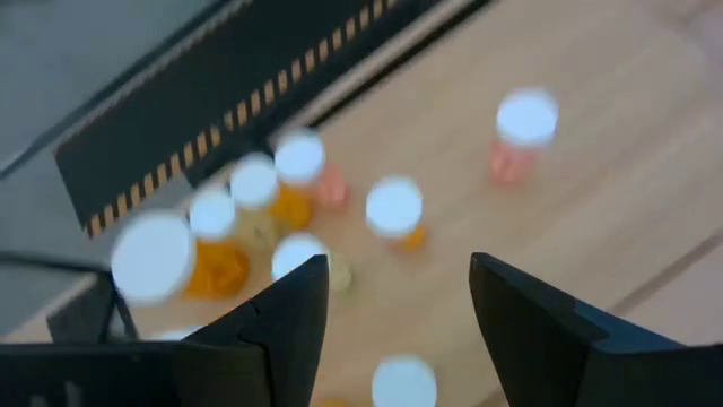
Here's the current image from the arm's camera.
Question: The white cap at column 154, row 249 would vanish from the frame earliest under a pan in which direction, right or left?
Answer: right

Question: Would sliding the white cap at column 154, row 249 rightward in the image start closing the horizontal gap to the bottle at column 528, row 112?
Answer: yes

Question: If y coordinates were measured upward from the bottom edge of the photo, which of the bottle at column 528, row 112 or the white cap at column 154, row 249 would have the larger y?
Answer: the bottle

